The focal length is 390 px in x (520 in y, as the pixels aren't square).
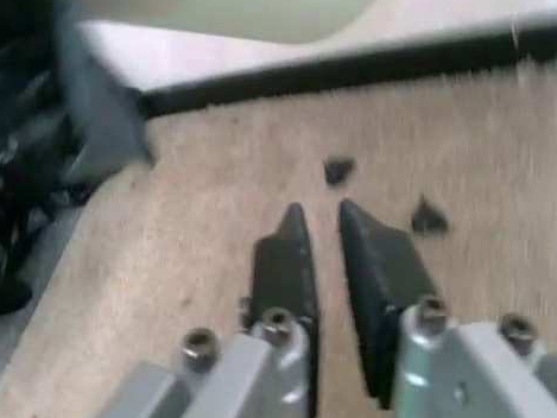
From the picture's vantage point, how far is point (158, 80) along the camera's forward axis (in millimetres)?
789

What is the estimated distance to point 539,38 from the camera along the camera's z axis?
46.5 centimetres

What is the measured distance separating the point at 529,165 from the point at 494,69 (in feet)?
0.40

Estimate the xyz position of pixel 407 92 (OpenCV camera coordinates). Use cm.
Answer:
(18.6, -12.6, 55.8)

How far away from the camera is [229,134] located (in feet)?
2.32

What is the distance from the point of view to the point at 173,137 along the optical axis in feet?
2.59

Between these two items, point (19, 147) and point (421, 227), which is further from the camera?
point (19, 147)

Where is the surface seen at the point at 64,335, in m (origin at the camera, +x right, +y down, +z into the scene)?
(-0.371, 0.165, 0.660)

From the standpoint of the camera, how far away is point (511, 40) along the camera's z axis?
1.570 feet

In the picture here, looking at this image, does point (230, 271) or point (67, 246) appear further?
point (67, 246)

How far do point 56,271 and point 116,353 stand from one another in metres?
0.27

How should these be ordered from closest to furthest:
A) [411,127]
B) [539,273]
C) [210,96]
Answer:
[539,273] < [411,127] < [210,96]

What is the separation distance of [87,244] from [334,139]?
51.3cm

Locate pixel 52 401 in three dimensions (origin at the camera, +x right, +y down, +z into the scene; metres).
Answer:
(-0.357, 0.229, 0.597)

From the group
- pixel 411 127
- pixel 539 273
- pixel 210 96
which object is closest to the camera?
pixel 539 273

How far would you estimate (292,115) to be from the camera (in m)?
0.65

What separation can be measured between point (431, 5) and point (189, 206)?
1.429 feet

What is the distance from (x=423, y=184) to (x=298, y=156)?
7.75 inches

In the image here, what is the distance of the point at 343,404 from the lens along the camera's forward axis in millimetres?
405

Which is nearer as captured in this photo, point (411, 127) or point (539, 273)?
point (539, 273)

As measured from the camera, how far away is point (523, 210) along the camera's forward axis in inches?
16.35

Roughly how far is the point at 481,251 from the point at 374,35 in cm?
26.5

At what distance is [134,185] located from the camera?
0.78 m
